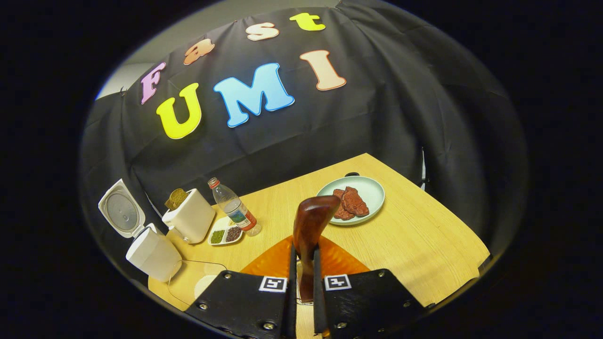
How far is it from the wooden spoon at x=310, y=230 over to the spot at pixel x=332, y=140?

The straight-line distance between the wooden spoon at x=310, y=230 and the spot at pixel x=332, y=140 is 68 centimeters.

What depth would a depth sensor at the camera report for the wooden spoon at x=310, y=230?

The distance between the camera and the wooden spoon at x=310, y=230 comes out to 10 centimeters.

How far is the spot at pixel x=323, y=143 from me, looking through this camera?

The spot at pixel x=323, y=143 appears at a camera distance of 73 centimeters.

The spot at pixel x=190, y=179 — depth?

The spot at pixel x=190, y=179 appears at a camera distance of 72 centimeters.

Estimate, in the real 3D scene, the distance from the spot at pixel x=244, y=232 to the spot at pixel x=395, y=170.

The vector from the spot at pixel x=244, y=232 to the spot at pixel x=395, y=170 has a length of 81 centimeters.

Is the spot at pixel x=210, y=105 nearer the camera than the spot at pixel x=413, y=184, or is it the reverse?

The spot at pixel x=210, y=105 and the spot at pixel x=413, y=184 differ in depth, and the closer of them is the spot at pixel x=413, y=184.

